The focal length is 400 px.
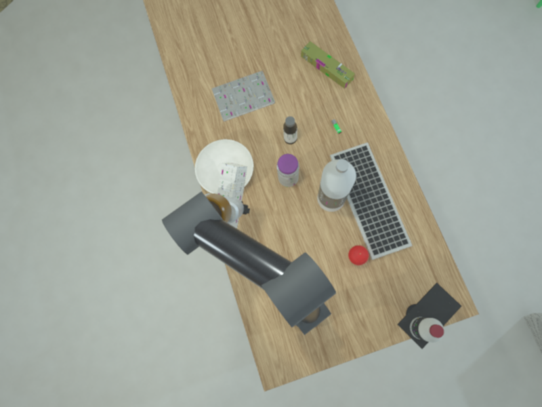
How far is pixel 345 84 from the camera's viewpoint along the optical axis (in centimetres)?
134.6

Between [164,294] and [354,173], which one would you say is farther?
[164,294]

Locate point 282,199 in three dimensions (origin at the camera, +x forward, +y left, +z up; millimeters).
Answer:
(1288, -36, 12)

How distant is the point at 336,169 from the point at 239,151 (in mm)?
423

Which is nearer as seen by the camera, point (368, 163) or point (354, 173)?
point (354, 173)

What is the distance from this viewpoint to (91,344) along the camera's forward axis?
2.12 m

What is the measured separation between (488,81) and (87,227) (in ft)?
8.11

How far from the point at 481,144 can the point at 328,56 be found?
4.442 feet

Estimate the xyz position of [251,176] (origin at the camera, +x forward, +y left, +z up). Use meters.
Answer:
(1.256, 0.063, 0.084)

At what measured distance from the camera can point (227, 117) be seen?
135.8cm

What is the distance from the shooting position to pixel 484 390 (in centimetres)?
196.1

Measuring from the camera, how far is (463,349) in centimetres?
201.2

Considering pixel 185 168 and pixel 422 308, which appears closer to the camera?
pixel 422 308

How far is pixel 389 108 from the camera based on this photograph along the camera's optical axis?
2355 millimetres

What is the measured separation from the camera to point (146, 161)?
235.9 centimetres

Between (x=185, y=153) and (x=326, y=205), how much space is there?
1.36 meters

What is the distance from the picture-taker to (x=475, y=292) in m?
2.08
